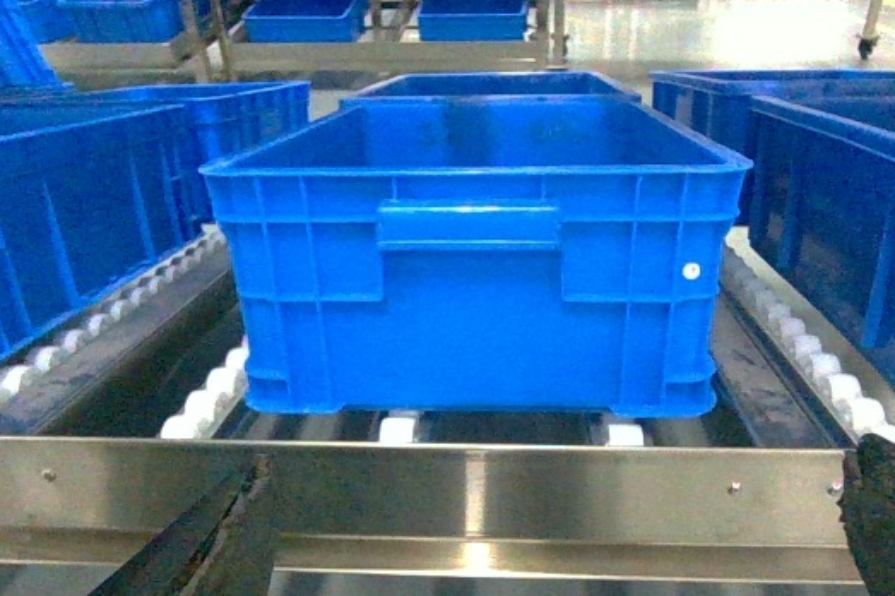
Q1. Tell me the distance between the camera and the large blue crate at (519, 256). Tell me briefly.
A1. I'd say 39.9 centimeters.

